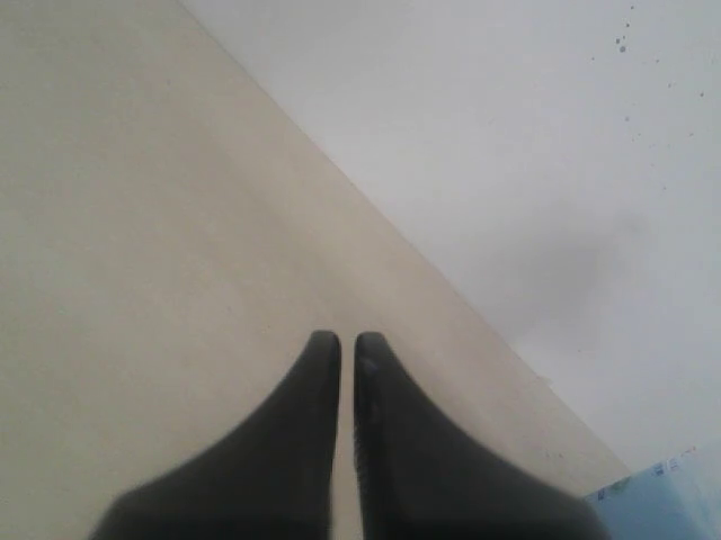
Farther one, the point at (318,353) or the point at (675,181)?
Answer: the point at (675,181)
Could you tell me how far apart the point at (675,181) and the point at (193,333) really are? Report lengths in millimetres.
Answer: 519 mm
Quick one: depth of the point at (195,222)? Report lengths in millimetres.
Answer: 415 mm
In the actual world, the point at (169,336) is how far from the point at (279,45)? Report lengths in millimetres.
Answer: 398 mm
